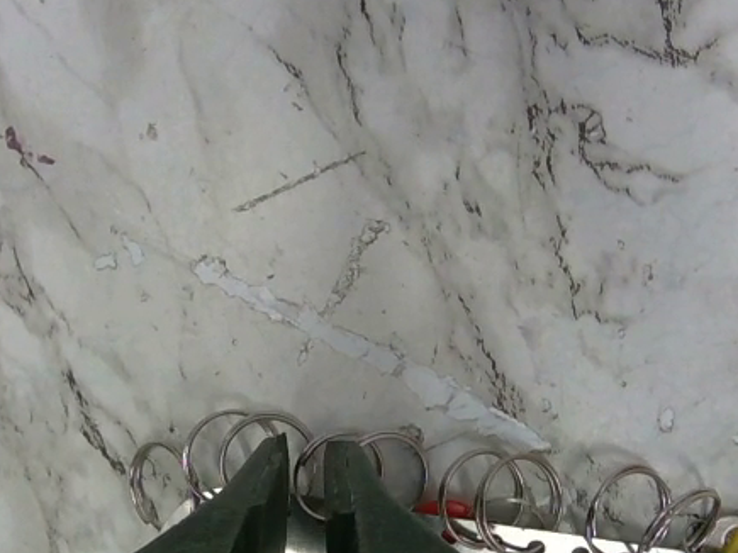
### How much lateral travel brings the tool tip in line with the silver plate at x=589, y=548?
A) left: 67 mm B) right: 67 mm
B

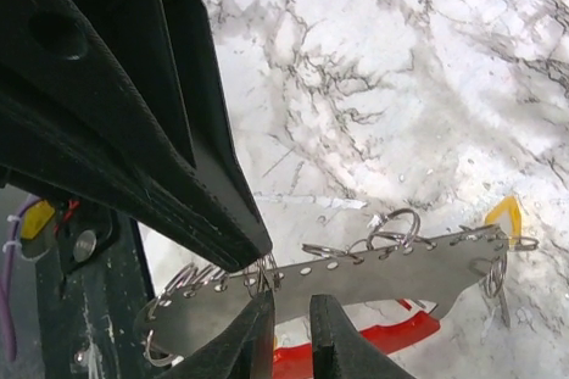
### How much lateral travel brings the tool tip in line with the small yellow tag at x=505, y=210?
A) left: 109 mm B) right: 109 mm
B

